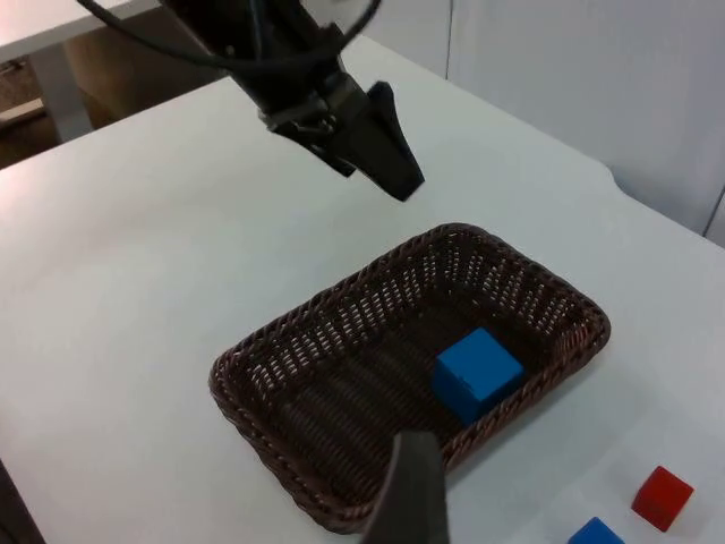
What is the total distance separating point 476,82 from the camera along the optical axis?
3.016ft

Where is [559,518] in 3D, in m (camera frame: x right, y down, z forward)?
(0.149, 0.171, 0.523)

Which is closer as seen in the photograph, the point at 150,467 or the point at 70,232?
the point at 150,467

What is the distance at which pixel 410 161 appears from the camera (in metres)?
0.474

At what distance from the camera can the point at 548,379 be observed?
1.732 feet

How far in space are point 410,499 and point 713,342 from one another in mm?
638

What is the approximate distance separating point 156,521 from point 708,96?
24.73 inches

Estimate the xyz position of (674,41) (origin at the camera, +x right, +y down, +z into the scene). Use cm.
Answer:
(30.3, -24.2, 67.3)

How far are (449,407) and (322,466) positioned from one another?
0.116 meters

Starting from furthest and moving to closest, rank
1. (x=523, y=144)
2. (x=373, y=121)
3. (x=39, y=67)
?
(x=39, y=67), (x=523, y=144), (x=373, y=121)

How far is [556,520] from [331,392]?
20.5cm

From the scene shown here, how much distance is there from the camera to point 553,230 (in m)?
0.760

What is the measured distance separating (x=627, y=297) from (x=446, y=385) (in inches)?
9.58

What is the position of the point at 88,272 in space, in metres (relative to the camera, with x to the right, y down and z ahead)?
(-0.284, -0.020, 0.727)

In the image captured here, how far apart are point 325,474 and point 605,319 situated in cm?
25.9

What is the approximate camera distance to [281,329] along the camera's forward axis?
57.5cm

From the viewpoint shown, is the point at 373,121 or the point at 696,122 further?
the point at 696,122

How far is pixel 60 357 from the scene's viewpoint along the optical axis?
644 millimetres

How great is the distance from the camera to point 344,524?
44.7 cm

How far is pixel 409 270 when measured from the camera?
645 mm

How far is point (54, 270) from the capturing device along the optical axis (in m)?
0.731

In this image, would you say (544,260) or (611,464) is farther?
(544,260)

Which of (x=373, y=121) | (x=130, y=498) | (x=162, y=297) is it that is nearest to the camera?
(x=373, y=121)
